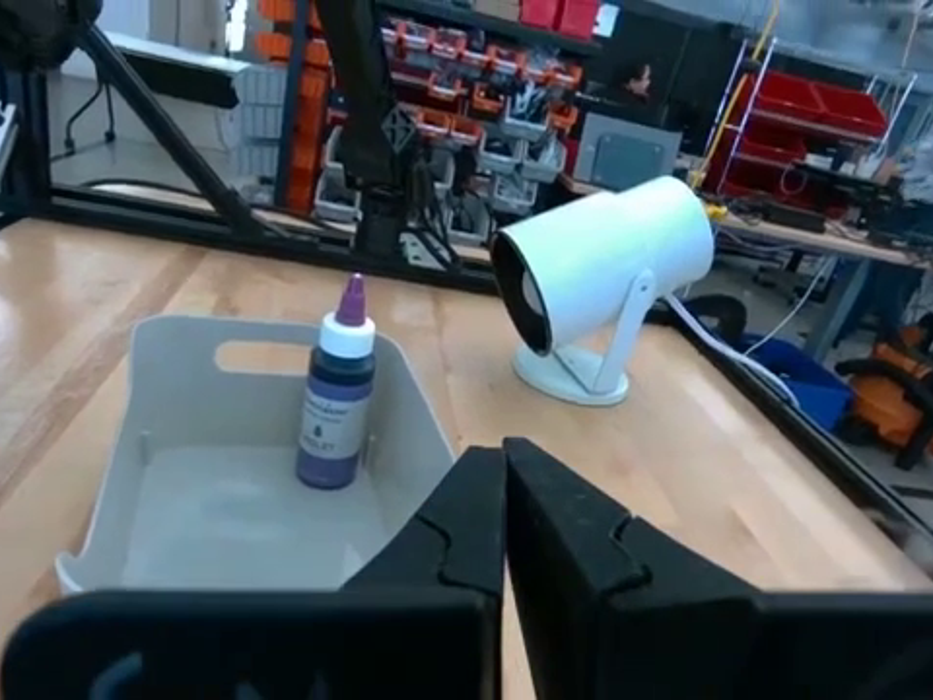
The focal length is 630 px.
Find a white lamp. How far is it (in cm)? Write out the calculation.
Location: (603, 275)
Edges: (514, 321), (706, 273)
Size in the image = √((706 − 514)² + (321 − 273)²) = 198 px
Physical size ≈ 15.6 cm
Distance = focal length × physical size ÷ size in the image = 630 × 15.6 ÷ 198 = 49.6 cm
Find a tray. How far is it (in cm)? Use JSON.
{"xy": [168, 391], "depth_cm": 33.4}
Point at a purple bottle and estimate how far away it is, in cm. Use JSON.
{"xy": [337, 397], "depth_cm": 32.2}
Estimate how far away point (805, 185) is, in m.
3.612
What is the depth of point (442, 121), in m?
2.106
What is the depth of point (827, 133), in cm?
360.8
